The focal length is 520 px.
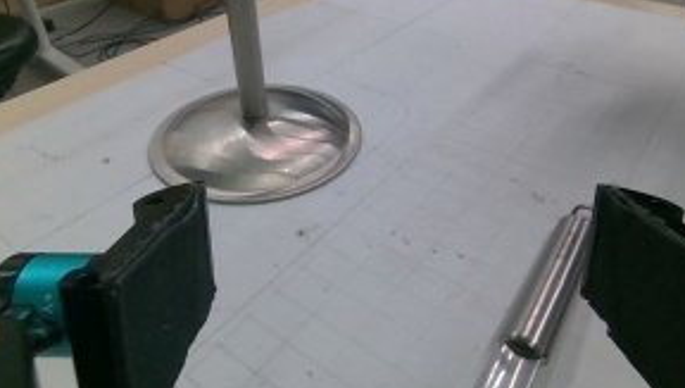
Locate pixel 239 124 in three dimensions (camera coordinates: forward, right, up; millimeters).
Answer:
(367, -73, 49)

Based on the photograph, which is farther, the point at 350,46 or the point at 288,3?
the point at 288,3

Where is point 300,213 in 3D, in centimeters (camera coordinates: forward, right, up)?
(30.8, -2.5, -1.1)

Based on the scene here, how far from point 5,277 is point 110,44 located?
2.28 m

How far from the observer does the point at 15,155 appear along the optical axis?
1.168 ft

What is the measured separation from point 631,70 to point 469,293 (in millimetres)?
312

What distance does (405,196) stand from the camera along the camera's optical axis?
31.8 cm

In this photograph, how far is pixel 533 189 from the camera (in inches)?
12.71

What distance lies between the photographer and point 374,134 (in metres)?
0.37

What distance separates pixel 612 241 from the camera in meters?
0.09

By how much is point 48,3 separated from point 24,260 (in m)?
2.78

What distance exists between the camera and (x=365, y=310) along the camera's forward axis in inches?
9.93

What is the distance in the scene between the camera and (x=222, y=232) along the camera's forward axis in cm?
29.5

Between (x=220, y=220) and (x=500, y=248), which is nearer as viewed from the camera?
(x=500, y=248)

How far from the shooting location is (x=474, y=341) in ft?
0.78

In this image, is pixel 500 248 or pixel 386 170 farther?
pixel 386 170

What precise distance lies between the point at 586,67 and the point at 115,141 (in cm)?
39.3

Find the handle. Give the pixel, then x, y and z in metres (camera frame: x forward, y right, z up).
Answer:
[533, 305], at (0.245, 0.091, -0.053)
